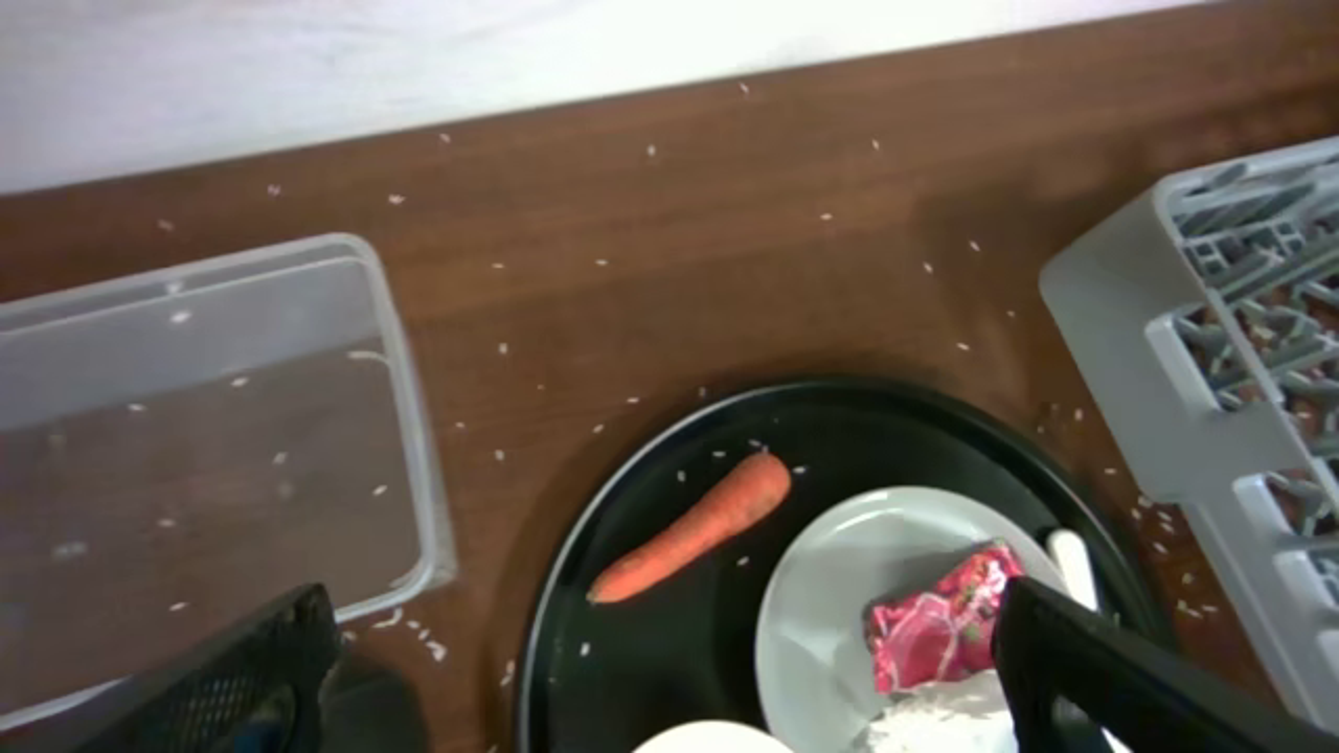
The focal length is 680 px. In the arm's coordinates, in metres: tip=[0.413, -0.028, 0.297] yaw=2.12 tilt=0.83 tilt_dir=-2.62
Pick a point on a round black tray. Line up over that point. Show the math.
Round black tray: pixel (634, 666)
Where the gripper would land: (644, 638)
Error right in the image ≈ -0.005 m
Error up in the image ≈ -0.014 m
Image right, in the arm's axes = (cos(yaw), sin(yaw)) = (cos(2.12), sin(2.12)) = (-0.522, 0.853)
Image up, in the arm's axes = (-sin(yaw), cos(yaw)) = (-0.853, -0.522)
Move = error right · image right + error up · image up = -0.005 · (-0.522, 0.853) + (-0.014) · (-0.853, -0.522) = (0.015, 0.003) m
New position = tip + move = (0.413, -0.028) + (0.015, 0.003) = (0.428, -0.025) m
Length of the move = √(0.015² + 0.003²) = 0.015 m
Lined up before moving (within 0.02 m)? 0.015 < 0.02, so yes
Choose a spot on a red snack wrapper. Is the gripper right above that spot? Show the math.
Red snack wrapper: pixel (927, 628)
Where the gripper would land: (644, 638)
Error right in the image ≈ 0.148 m
Error up in the image ≈ 0.007 m
Image right, in the arm's axes = (cos(yaw), sin(yaw)) = (cos(2.12), sin(2.12)) = (-0.522, 0.853)
Image up, in the arm's axes = (-sin(yaw), cos(yaw)) = (-0.853, -0.522)
Move = error right · image right + error up · image up = 0.148 · (-0.522, 0.853) + 0.007 · (-0.853, -0.522) = (-0.083, 0.123) m
New position = tip + move = (0.413, -0.028) + (-0.083, 0.123) = (0.330, 0.095) m
Length of the move = √((-0.083)² + 0.123²) = 0.148 m
Lined up (within 0.02 m)? 0.148 ≥ 0.02, so no
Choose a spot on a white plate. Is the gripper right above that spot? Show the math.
White plate: pixel (890, 540)
Where the gripper would land: (644, 638)
Error right in the image ≈ 0.142 m
Error up in the image ≈ 0.055 m
Image right, in the arm's axes = (cos(yaw), sin(yaw)) = (cos(2.12), sin(2.12)) = (-0.522, 0.853)
Image up, in the arm's axes = (-sin(yaw), cos(yaw)) = (-0.853, -0.522)
Move = error right · image right + error up · image up = 0.142 · (-0.522, 0.853) + 0.055 · (-0.853, -0.522) = (-0.121, 0.092) m
New position = tip + move = (0.413, -0.028) + (-0.121, 0.092) = (0.292, 0.064) m
Length of the move = √((-0.121)² + 0.092²) = 0.152 m
Lined up (within 0.02 m)? 0.152 ≥ 0.02, so no
